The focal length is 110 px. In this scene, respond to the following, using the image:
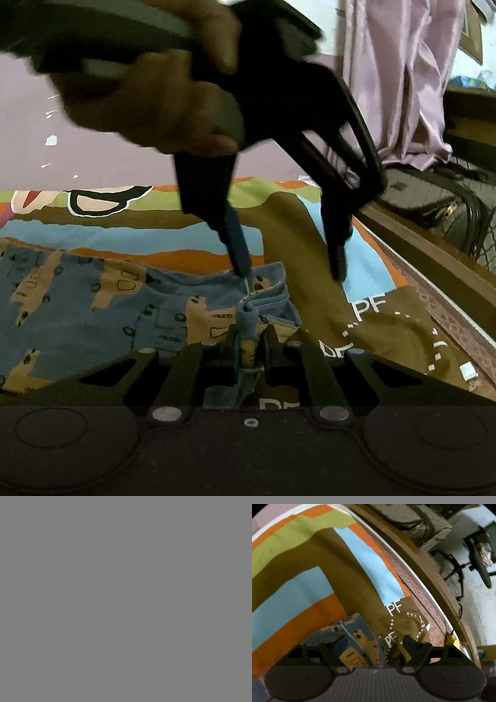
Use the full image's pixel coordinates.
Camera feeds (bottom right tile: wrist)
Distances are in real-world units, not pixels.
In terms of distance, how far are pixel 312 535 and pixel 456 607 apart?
0.46 meters

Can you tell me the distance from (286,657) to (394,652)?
0.646 feet

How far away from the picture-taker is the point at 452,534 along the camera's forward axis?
3.245ft

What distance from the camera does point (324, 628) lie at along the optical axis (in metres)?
0.17

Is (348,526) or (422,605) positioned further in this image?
(422,605)

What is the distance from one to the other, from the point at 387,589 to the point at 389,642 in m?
0.10

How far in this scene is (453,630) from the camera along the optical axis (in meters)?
0.34

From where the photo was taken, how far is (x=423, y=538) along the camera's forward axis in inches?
11.44

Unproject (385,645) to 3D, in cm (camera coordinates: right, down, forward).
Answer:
(2.1, 7.1, 21.6)

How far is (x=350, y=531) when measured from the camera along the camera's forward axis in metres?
0.18

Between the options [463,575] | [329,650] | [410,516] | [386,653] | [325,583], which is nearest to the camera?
[329,650]

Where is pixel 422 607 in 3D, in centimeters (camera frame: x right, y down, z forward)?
(13.6, -0.6, 30.6)

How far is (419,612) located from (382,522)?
0.27m

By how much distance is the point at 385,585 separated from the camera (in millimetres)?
212

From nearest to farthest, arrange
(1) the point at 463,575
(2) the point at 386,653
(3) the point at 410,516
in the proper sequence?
1. (2) the point at 386,653
2. (3) the point at 410,516
3. (1) the point at 463,575

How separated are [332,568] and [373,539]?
16.3 cm

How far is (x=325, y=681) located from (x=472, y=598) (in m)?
2.52

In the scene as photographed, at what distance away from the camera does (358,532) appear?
189 millimetres

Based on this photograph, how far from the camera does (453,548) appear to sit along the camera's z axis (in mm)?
1173

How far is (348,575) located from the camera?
19.3cm

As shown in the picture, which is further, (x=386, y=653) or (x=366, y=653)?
(x=386, y=653)

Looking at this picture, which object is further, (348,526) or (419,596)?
(419,596)

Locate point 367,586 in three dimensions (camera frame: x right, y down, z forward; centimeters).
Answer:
(-1.4, -4.3, 20.9)
